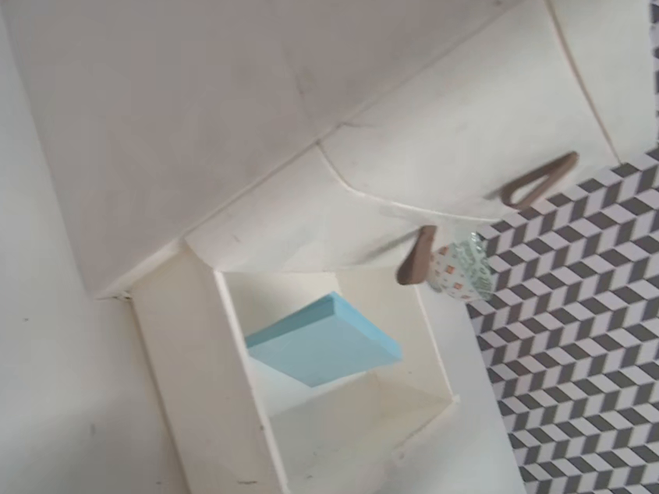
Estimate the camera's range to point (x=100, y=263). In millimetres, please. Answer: 261mm
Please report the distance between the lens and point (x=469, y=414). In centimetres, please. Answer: 66.3cm
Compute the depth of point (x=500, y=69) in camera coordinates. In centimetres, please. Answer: 18.3cm
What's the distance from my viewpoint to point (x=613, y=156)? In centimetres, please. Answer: 33.4cm
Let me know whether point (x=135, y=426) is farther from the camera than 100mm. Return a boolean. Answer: True
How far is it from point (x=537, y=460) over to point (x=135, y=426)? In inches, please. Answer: 28.7in
